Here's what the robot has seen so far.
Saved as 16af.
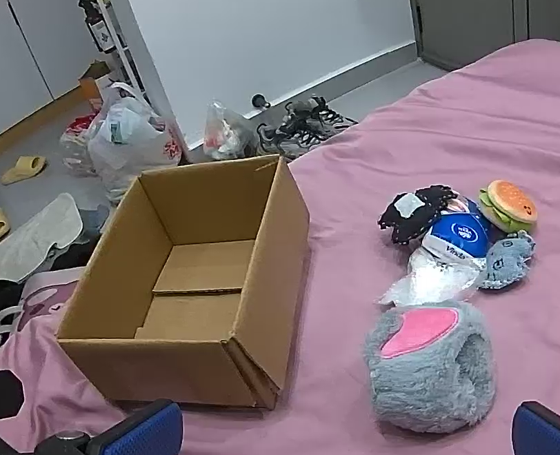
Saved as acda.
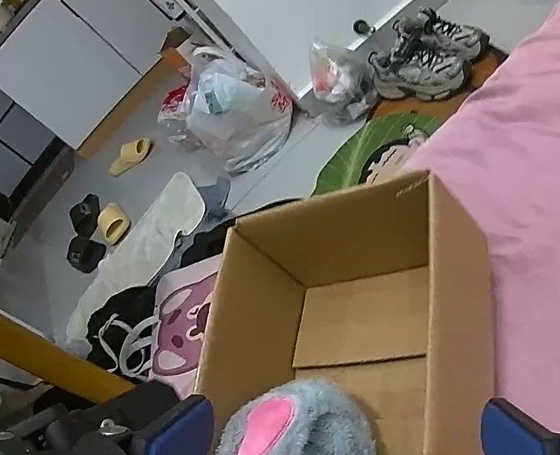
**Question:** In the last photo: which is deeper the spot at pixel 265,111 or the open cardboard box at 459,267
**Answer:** The spot at pixel 265,111

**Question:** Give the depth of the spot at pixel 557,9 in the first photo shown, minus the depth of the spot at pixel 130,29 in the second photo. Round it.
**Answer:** -39 in

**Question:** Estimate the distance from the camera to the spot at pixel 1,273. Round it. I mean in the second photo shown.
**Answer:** 94 in

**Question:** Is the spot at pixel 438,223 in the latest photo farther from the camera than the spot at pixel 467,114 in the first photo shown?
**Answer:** Nope

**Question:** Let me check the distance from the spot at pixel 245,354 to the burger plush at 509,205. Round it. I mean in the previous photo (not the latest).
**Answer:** 10 in

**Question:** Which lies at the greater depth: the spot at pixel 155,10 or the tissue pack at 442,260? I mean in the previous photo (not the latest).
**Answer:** The spot at pixel 155,10

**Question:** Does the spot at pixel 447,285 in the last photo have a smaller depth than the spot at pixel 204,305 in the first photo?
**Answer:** Yep

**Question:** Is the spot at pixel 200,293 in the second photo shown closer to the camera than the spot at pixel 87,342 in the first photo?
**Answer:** Nope

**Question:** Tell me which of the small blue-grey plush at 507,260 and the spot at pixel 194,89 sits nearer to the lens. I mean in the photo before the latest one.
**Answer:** The small blue-grey plush at 507,260

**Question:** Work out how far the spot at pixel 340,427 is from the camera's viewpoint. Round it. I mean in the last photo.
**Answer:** 11 in

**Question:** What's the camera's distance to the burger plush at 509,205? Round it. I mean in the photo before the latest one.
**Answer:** 16 in

